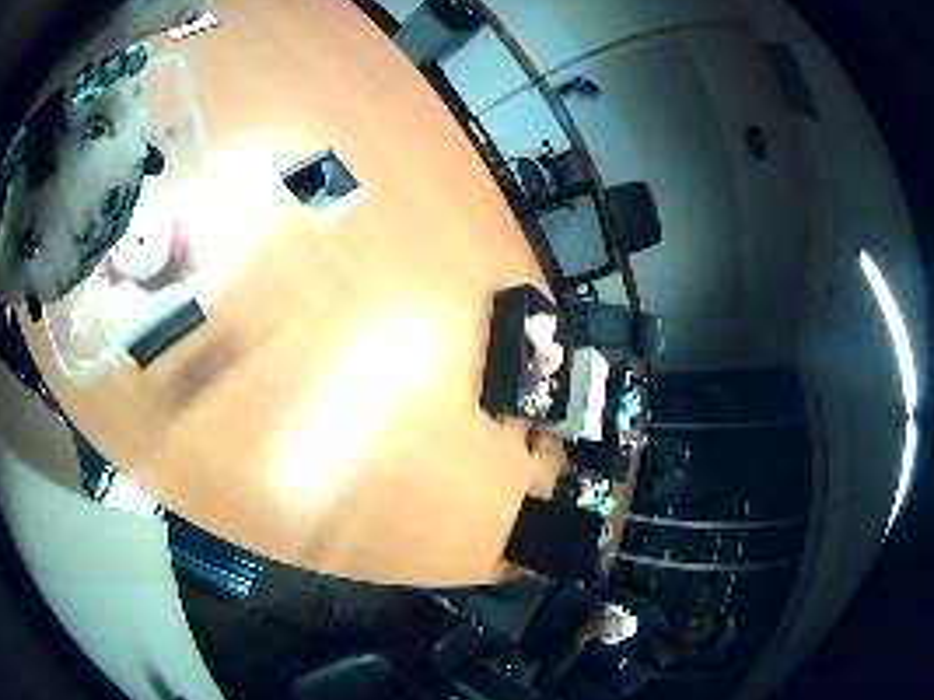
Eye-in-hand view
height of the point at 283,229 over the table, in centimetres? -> 0.0
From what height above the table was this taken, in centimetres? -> 52.4
